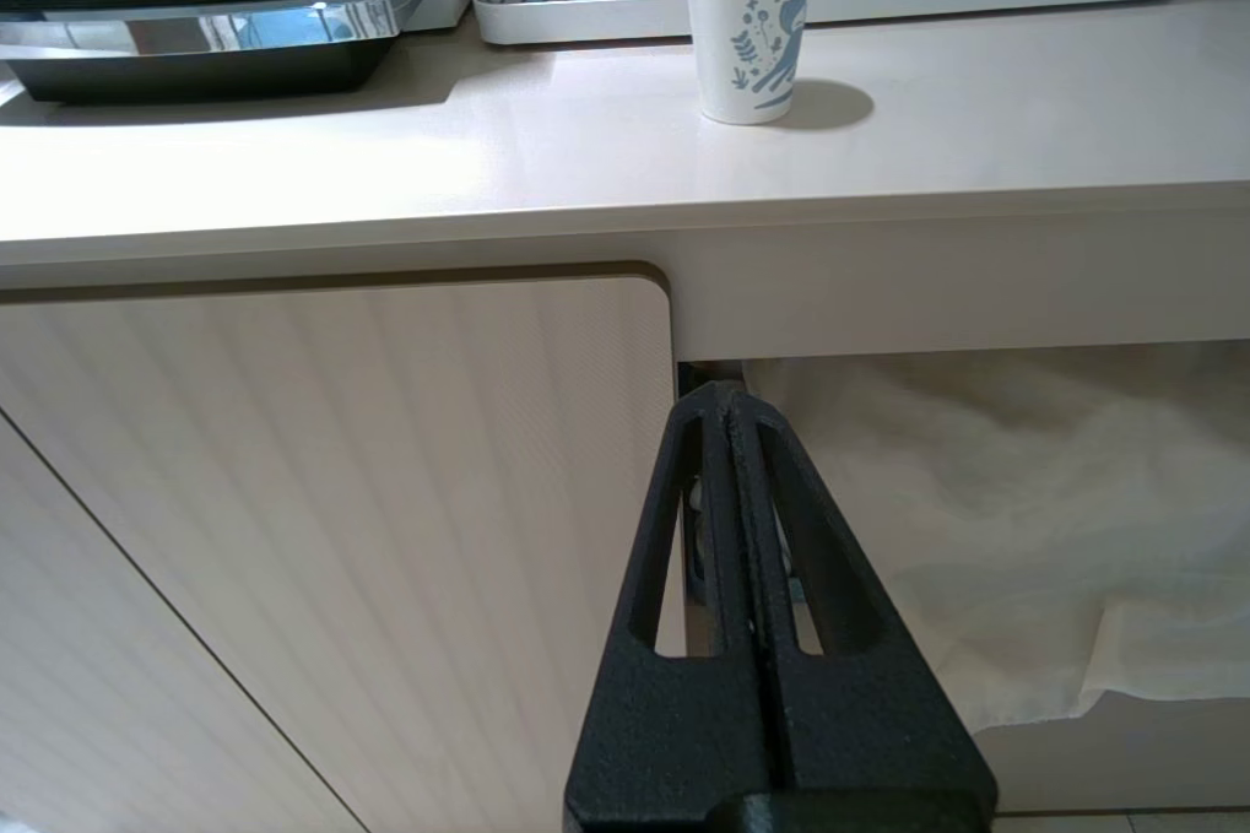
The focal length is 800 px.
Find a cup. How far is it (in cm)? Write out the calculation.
Location: (756, 66)
Opposite edges: (697, 60), (796, 60)
Span in pixels = 796 − 697 = 99 px
Physical span ≈ 5.3 cm
Distance = focal length × physical span ÷ span in pixels = 800 × 5.3 ÷ 99 = 42.8 cm
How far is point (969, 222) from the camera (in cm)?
40.1
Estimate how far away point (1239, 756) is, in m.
0.88
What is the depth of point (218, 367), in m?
0.45
